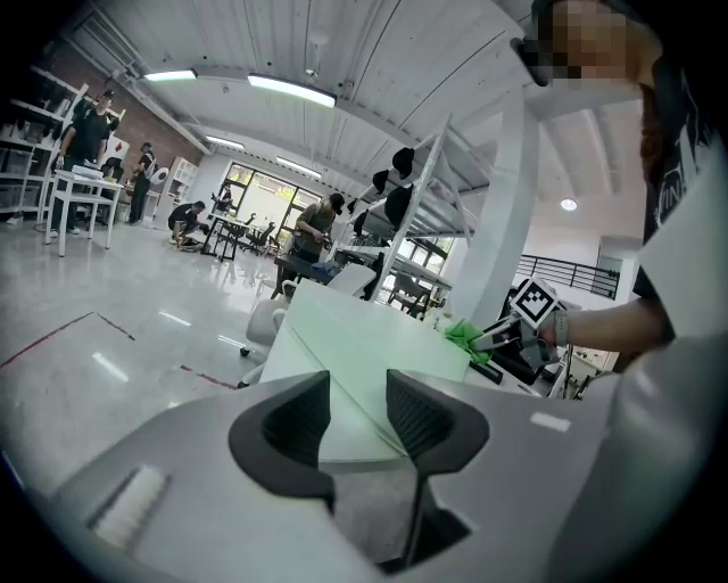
The cloth at (465, 336) is how far from the point at (415, 224)? [feet]
Answer:
4.5 ft
Quick one: the point at (259, 272) nearer the lens than the cloth at (465, 336)?
Answer:
no
For this image, determine the depth of the point at (243, 352). [feet]
Answer:
3.5 ft
What's the range from the camera to the point at (415, 224)? [feet]
Answer:
4.9 ft
How far does the point at (445, 140) lie from the point of view of this shot? [feet]
Answer:
2.7 ft
Say how much deeper the point at (313, 155) sits than the point at (477, 329). [feet]
Answer:
9.5 ft
Checking: how far is the point at (274, 237) from my camera right now? [feet]
Answer:
14.2 ft
How far apart, point to point, are the point at (243, 352) and the point at (274, 237)? [feet]
Answer:
13.3 ft
